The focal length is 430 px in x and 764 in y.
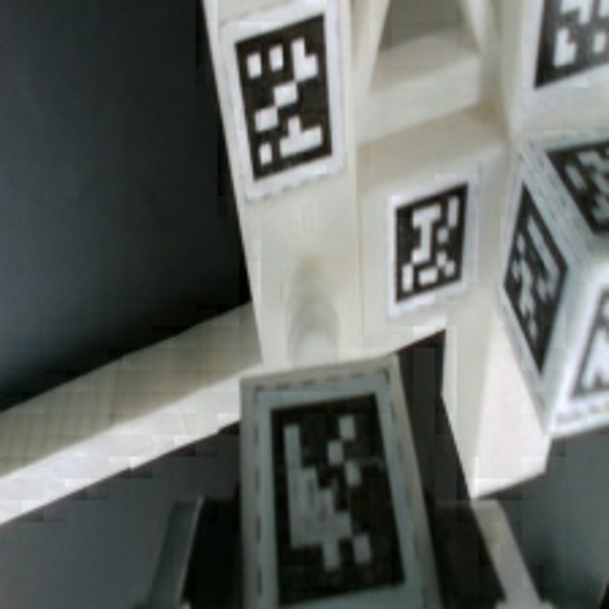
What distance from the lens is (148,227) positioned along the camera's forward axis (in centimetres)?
22.1

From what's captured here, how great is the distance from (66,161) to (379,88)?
0.525ft

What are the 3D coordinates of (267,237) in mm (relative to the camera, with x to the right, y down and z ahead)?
(-11, -9, 114)

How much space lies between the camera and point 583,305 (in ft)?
0.305

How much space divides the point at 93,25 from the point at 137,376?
0.351 ft

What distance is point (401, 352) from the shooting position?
0.280 m

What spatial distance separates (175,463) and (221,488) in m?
0.034

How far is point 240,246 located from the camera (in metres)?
0.232

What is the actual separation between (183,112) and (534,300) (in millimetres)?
156

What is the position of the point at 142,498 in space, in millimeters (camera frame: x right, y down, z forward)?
(-113, 76, 292)

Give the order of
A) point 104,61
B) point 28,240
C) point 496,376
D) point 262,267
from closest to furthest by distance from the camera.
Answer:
point 262,267, point 496,376, point 104,61, point 28,240

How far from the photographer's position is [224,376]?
0.757 ft

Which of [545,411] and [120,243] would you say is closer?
[545,411]

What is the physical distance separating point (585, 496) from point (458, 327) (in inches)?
11.72

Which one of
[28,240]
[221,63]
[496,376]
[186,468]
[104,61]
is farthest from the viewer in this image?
[186,468]

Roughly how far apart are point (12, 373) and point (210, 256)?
121 mm

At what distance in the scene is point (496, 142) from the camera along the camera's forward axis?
0.112 metres

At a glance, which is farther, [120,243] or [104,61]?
[120,243]

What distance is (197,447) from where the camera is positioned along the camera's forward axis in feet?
0.919

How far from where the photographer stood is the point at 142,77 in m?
0.192

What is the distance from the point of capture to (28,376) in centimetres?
24.5

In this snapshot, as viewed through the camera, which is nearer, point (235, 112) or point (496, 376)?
point (235, 112)

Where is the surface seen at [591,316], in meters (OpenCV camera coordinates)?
(0.062, 0.002, 0.094)
